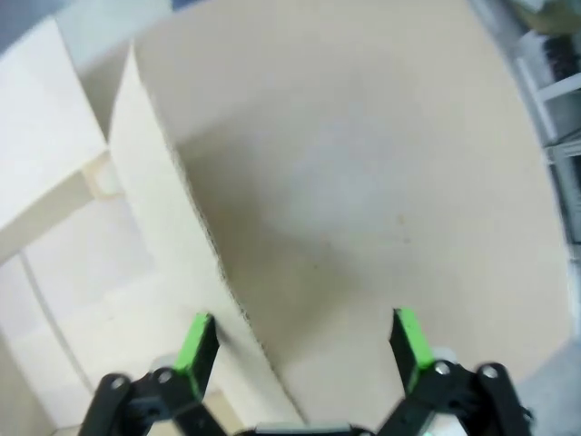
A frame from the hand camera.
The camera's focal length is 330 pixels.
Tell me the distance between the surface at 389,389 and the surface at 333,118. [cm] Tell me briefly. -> 29.5 centimeters
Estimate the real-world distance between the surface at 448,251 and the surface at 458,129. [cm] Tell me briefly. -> 13.0 centimeters or so.
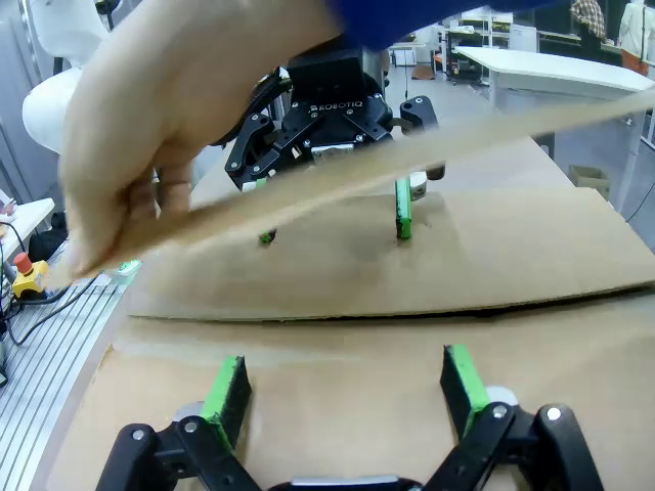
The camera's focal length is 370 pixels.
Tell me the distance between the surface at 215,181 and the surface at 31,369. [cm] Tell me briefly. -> 47.3 centimeters
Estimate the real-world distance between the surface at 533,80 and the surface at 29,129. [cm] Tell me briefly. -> 151.9 centimeters or so.
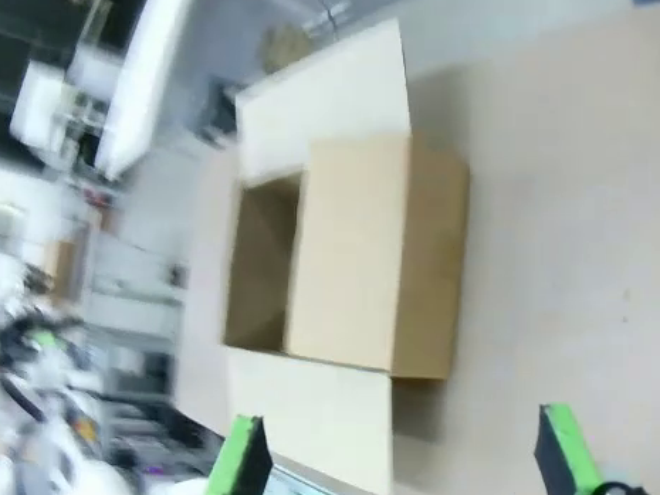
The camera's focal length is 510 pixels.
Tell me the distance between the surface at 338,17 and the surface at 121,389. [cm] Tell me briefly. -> 227.2 centimeters
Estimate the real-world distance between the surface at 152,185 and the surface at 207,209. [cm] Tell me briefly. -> 338.2 centimeters or so.
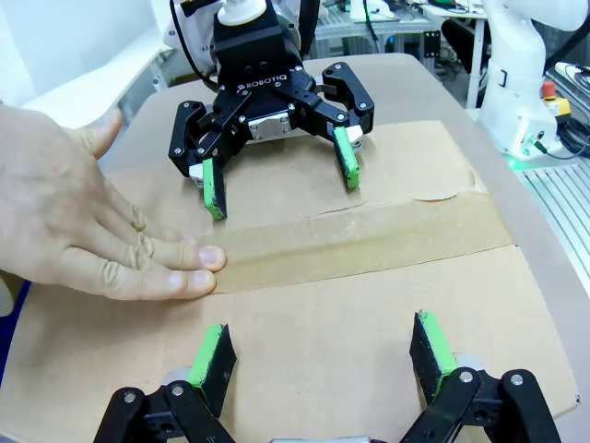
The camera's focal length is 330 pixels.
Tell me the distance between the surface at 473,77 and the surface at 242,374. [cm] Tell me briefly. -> 201.5 centimeters
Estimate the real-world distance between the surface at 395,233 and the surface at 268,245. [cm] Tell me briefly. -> 7.7 centimeters or so.
